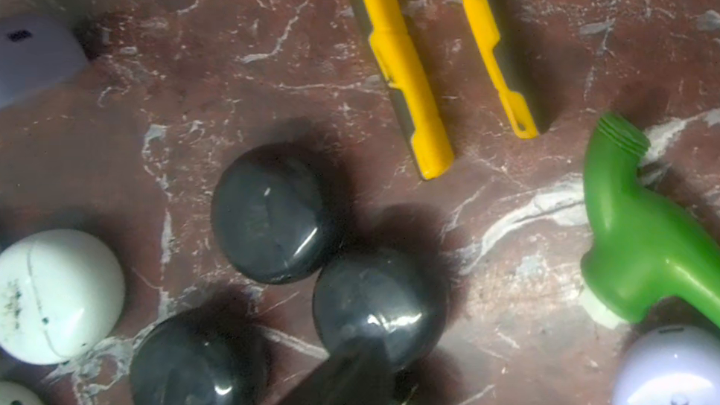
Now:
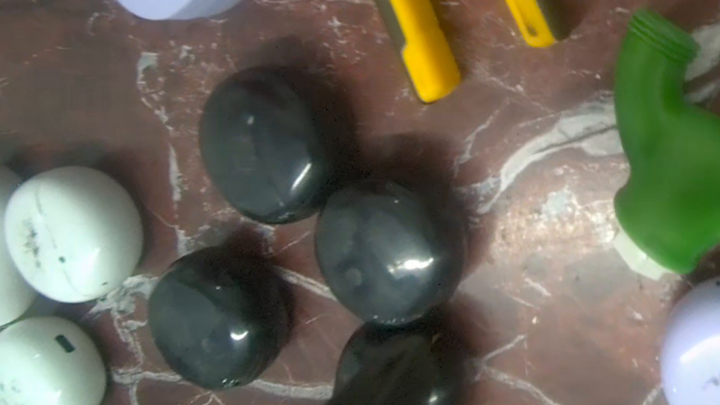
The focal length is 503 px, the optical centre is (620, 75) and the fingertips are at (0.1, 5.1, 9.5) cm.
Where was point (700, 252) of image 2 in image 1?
[648, 305]
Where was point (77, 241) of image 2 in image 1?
[63, 302]
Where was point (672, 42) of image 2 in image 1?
[630, 140]
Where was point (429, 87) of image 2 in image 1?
[431, 168]
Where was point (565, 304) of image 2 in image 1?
[532, 355]
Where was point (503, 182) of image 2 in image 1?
[484, 248]
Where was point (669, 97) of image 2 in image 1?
[627, 181]
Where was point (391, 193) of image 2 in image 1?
[385, 256]
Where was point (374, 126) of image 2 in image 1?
[371, 197]
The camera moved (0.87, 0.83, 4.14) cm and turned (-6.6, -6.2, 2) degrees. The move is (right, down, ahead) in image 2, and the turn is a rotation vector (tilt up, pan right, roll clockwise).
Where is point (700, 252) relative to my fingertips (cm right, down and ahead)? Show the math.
Same point in image 1: (648, 305)
Lens distortion: small, but non-square pixels can throw off triangulation
Estimated depth ≈ 13.1 cm
Right of the camera ≈ 2.1 cm
Down from the camera ≈ 4.3 cm
From the fingertips = (right, down, depth) - fingertips = (2.1, 4.3, 13.1) - (0.1, 5.1, 9.5) = (2.0, -0.8, 3.6) cm
Between the fingers? no
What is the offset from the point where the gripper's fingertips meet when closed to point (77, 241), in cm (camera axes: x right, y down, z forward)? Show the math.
Same point in image 1: (63, 302)
Lens distortion: small
With the camera's turn undone = (63, 302) rotated by (6.6, 6.2, -2) degrees = (197, 232)
Disparity in x = 197 - 77 = 120 px
Pixels from centre = 197 - 620 = -423 px
Depth = (focal length · move right - pixels from centre · move ahead) / disparity = (503 · 0.87 - (-423) · 4.14) / 120 = (437.61 - (-1751.22)) / 120 = 2188.83 / 120 = 18.2 cm
Right of the camera ≈ -19.7 cm
Down from the camera ≈ 5.6 cm
From the fingertips = (right, down, depth) - fingertips = (-19.7, 5.6, 18.2) - (0.1, 5.1, 9.5) = (-19.8, 0.5, 8.7) cm
Between the fingers? no
